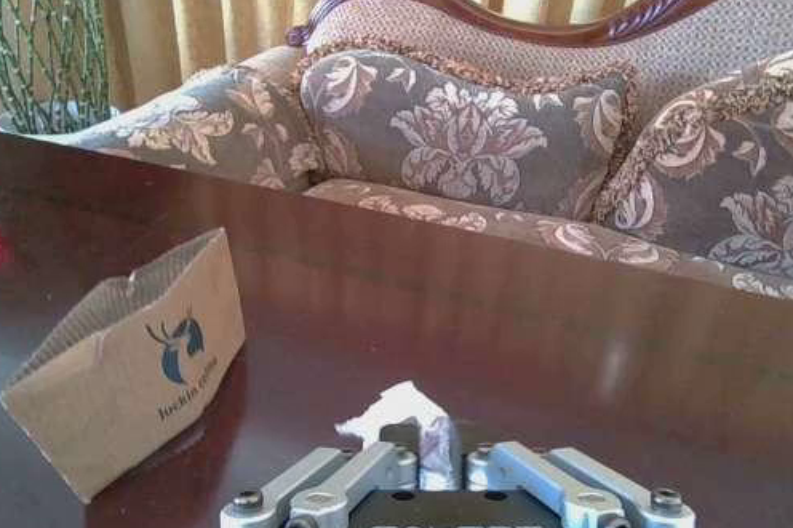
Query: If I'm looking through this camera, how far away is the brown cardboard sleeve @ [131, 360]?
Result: 21.7 centimeters.
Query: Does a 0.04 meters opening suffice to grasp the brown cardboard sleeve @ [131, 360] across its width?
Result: No.
